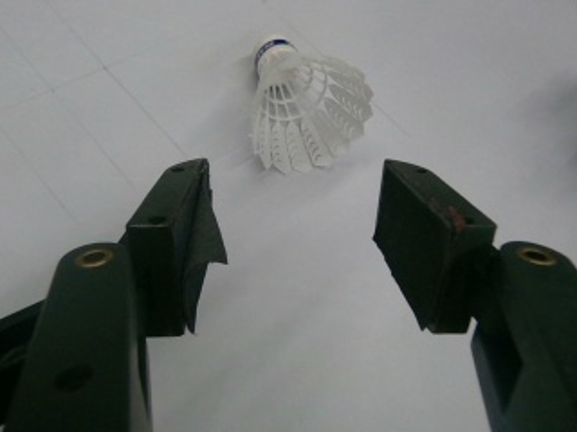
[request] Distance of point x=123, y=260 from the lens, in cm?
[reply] about 7cm
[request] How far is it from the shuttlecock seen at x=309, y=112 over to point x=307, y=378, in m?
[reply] about 0.14m
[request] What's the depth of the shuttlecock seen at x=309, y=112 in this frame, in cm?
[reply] about 22cm
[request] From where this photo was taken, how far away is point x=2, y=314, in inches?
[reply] about 6in
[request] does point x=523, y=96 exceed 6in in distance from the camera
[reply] yes
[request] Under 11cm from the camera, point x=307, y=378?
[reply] no
